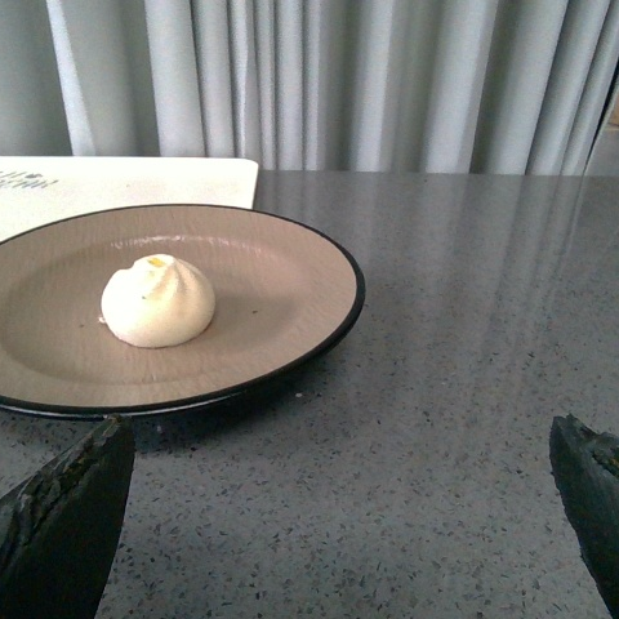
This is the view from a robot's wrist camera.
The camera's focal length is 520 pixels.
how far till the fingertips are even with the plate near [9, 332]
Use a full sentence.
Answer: Moving straight along its axis, the tool tip reaches the level of the plate near [9, 332] after 5.6 in.
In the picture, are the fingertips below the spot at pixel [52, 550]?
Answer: No.
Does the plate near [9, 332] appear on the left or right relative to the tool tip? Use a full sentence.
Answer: Compared with the jaws, the plate near [9, 332] is off to the left.
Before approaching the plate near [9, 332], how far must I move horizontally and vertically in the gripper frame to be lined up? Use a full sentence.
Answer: It's 5.9 in left and 2.6 in down in the gripper's frame.
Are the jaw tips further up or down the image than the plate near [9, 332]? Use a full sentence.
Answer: The jaw tips are further down in the image.
